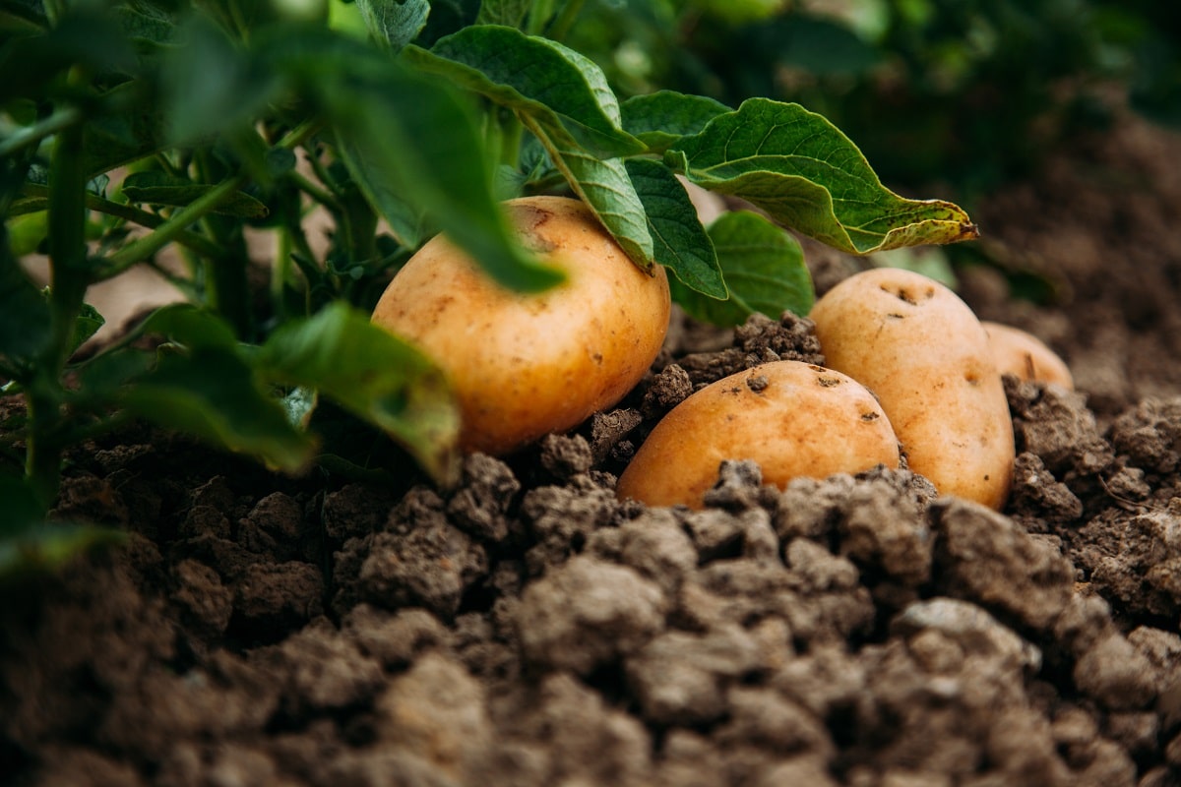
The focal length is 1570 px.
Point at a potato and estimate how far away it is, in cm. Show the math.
Location: (531, 332)
Edges: (376, 323), (668, 308)
Apparent span = √((668 - 376)² + (323 - 308)²) = 292 px
True span ≈ 7.6 cm
Depth = focal length × true span / apparent span = 1570 × 7.6 / 292 = 40.9 cm
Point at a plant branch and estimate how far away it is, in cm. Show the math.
Location: (172, 225)
Edges: (106, 272), (244, 176)
Apparent span = √((244 - 106)² + (272 - 176)²) = 168 px
True span ≈ 4.4 cm
Depth = focal length × true span / apparent span = 1570 × 4.4 / 168 = 41.1 cm
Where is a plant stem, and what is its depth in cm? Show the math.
Location: (60, 308)
Edges: (42, 503), (75, 124)
Apparent span = √((75 - 42)² + (503 - 124)²) = 380 px
True span ≈ 9.5 cm
Depth = focal length × true span / apparent span = 1570 × 9.5 / 380 = 39.2 cm
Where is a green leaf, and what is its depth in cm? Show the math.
Location: (811, 181)
Edges: (684, 138), (974, 237)
Apparent span = √((974 - 684)² + (237 - 138)²) = 306 px
True span ≈ 8.6 cm
Depth = focal length × true span / apparent span = 1570 × 8.6 / 306 = 44.1 cm
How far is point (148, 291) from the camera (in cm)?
58.3
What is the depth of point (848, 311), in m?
0.477
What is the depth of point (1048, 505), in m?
0.456
